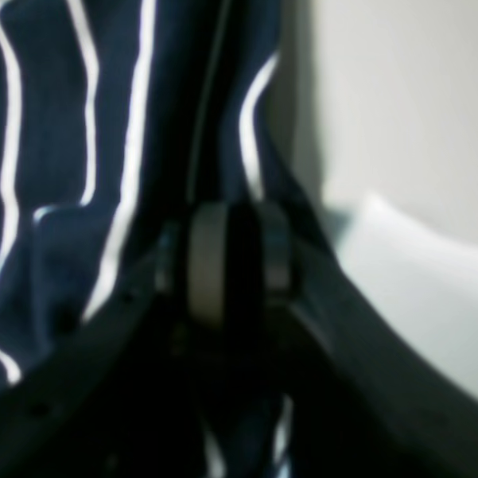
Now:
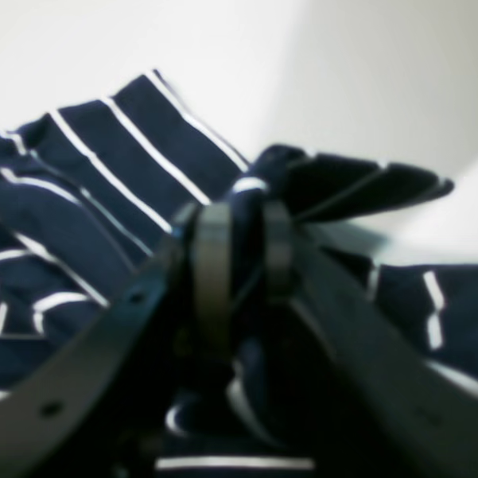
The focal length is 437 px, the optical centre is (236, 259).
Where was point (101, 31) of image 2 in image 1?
out of view
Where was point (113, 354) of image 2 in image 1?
on the gripper
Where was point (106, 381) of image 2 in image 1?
on the gripper
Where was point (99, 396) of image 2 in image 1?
on the gripper
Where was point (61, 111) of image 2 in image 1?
out of view
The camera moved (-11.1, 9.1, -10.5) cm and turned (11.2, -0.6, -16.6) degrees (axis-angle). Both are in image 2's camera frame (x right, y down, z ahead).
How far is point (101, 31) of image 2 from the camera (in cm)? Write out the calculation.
Same point in image 1: out of view, so can't triangulate
Depth by eye ≈ 24.5 cm
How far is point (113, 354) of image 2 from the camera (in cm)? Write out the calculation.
Same point in image 1: it moves with the camera, so can't triangulate
Depth by eye ≈ 6.8 cm
